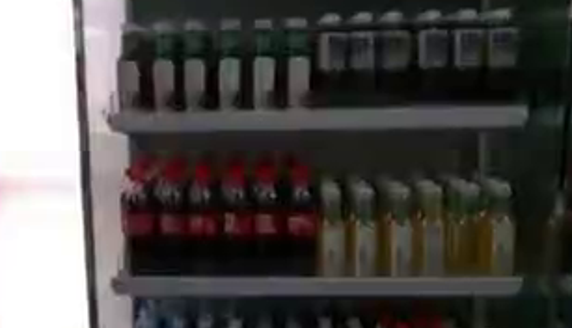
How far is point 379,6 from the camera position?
163.3cm

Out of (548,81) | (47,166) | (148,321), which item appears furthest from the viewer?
(47,166)

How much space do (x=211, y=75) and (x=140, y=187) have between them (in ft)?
0.953

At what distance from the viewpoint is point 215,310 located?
1.512 metres

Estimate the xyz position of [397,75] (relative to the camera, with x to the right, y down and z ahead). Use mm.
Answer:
(235, -186, 1393)

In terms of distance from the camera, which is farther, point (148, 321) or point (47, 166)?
point (47, 166)

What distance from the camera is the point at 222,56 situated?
1.361m

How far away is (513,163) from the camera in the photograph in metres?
1.671

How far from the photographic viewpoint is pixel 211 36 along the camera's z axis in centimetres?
137.5

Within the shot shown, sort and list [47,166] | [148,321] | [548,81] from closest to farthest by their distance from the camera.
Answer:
[548,81], [148,321], [47,166]

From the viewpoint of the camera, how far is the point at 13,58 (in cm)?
190.4

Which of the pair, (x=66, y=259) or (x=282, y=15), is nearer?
(x=282, y=15)

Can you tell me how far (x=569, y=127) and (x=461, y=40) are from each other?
0.296 meters

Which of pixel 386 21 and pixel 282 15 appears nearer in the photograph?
pixel 386 21

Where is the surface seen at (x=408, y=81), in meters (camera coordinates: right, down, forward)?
(0.259, -0.174, 1.397)

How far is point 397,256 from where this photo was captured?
1364 millimetres

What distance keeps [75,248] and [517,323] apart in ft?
4.333

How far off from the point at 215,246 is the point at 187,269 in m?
0.080

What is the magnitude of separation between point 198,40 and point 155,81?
0.424 ft

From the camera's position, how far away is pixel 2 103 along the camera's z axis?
1912 mm

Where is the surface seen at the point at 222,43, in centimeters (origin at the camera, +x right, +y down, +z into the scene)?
(-14.1, -25.7, 136.0)

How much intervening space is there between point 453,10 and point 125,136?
2.952ft

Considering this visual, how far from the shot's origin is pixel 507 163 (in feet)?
5.527
